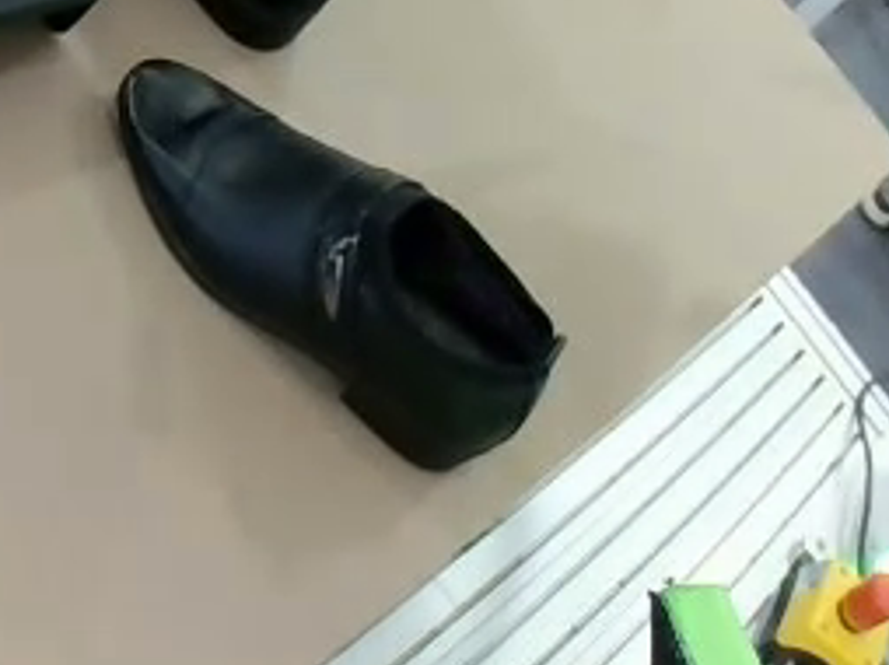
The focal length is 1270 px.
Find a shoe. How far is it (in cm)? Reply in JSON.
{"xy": [327, 250], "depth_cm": 60.6}
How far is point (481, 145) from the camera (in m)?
0.80
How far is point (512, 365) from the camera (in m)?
0.60
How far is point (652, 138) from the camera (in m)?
0.89
